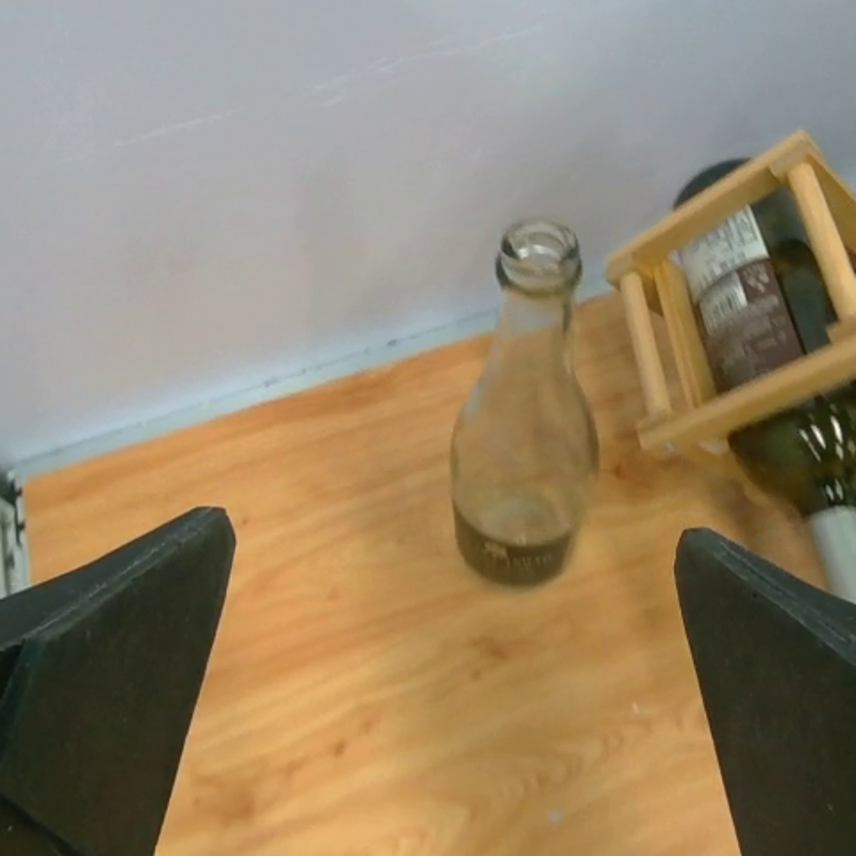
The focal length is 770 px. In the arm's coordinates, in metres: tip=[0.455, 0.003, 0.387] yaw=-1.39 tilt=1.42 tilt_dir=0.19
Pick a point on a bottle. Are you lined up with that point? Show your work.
Bottle: pixel (521, 436)
Going straight down, the gripper lands at: (499, 787)
Gap right in the image ≈ 0.018 m
Gap up in the image ≈ 0.131 m
Image right, in the arm's axes = (cos(yaw), sin(yaw)) = (cos(-1.39), sin(-1.39)) = (0.180, -0.984)
Image up, in the arm's axes = (-sin(yaw), cos(yaw)) = (0.984, 0.180)
Move = gap right · image right + gap up · image up = 0.018 · (0.180, -0.984) + 0.131 · (0.984, 0.180) = (0.132, 0.006) m
Goal = tip + move = (0.455, 0.003) + (0.132, 0.006) = (0.587, 0.009) m
Distance to move = √(0.132² + 0.006²) = 0.132 m
Lined up (within 0.02 m)? 0.132 ≥ 0.02, so no
